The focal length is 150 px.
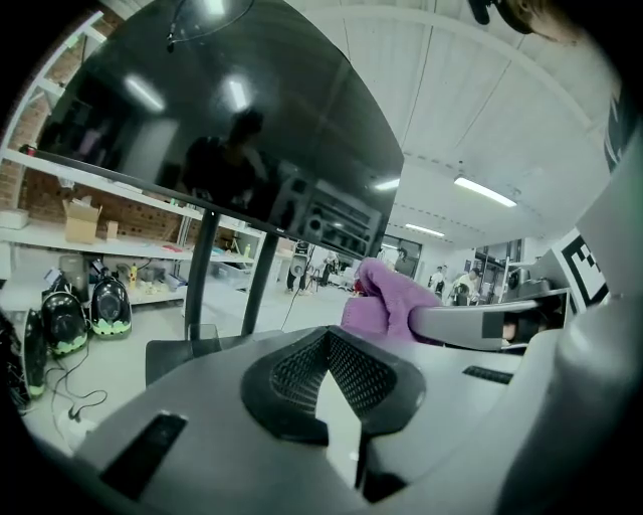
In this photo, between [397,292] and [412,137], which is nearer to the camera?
[397,292]

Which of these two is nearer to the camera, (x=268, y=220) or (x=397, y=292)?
(x=397, y=292)

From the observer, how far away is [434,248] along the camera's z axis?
3938mm

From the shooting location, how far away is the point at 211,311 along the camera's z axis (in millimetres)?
1007

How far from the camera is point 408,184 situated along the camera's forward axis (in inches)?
122.95

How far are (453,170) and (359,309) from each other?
327.2 centimetres

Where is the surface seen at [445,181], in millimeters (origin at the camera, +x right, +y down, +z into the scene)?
(2387, -1421, 2344)

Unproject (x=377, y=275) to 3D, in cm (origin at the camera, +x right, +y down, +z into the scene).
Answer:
(5.5, 2.2, 15.1)

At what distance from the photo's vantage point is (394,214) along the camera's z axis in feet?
13.517

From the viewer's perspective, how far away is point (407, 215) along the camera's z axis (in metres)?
4.111

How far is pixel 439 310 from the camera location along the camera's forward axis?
0.106 m

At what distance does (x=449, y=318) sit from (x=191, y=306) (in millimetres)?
531

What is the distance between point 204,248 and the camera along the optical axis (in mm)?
334

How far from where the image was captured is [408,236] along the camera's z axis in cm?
401.2

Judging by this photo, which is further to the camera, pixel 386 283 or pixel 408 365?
pixel 386 283

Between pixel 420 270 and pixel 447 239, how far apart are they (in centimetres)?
151.3

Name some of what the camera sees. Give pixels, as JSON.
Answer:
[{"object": "large black screen", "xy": [232, 122]}]

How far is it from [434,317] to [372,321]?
0.056 meters
